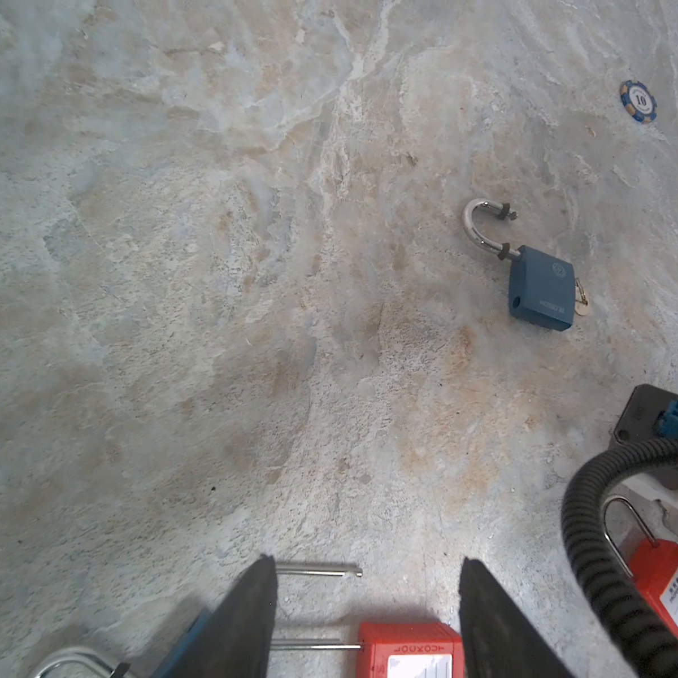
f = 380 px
Suppose the blue padlock at x=546, y=295 was accidentally set down in the red padlock at x=659, y=568's spot. To return it, should it go right or left in this view? Answer in JSON.

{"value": "left"}

Someone says the red padlock at x=659, y=568 is nearer to the camera than the poker chip at x=637, y=97. Are they right? Answer in JSON.

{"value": "yes"}

In a frame centered on the red padlock at x=659, y=568 with image x pointing right, is the x coordinate of the blue padlock at x=546, y=295 positive or negative? Answer in JSON.

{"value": "negative"}

To focus on the red padlock at x=659, y=568 instead of the poker chip at x=637, y=97, should a photographer set the lens farther or nearer? Answer in JSON.

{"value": "nearer"}

